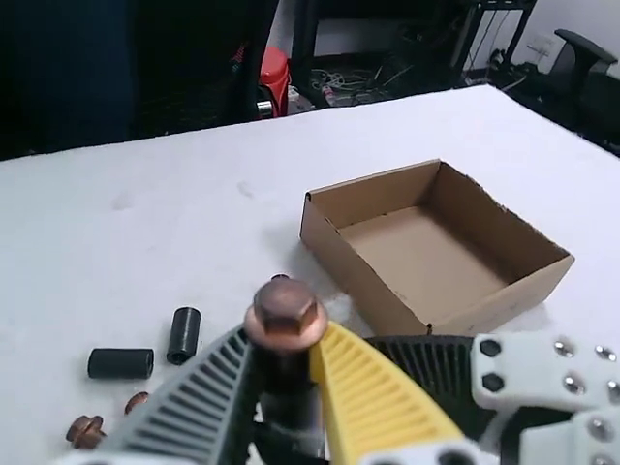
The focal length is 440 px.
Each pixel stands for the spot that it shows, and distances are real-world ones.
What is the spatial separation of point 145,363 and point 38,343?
79 mm

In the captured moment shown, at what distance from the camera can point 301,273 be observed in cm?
34.9

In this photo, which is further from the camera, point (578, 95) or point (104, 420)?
point (578, 95)

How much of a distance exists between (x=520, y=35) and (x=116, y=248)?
9.223ft

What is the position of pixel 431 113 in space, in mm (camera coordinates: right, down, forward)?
(167, -165, 605)

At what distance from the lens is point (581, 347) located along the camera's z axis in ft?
0.375

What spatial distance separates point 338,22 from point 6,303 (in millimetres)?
2634

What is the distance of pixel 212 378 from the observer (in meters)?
0.094

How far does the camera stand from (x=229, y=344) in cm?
10.6

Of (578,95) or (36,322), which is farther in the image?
(578,95)

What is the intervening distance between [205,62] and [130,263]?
43.4cm

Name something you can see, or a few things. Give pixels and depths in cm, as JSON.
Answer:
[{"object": "bolt", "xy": [283, 314], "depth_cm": 10.4}]

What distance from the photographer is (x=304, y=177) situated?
1.479 feet

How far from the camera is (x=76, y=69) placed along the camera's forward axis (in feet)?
1.444

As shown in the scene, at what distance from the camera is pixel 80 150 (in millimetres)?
442

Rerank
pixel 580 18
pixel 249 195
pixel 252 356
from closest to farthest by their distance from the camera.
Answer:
pixel 252 356
pixel 249 195
pixel 580 18

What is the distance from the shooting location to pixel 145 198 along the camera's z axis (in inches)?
15.70

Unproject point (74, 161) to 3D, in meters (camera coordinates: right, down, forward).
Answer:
(-0.230, -0.070, 0.427)
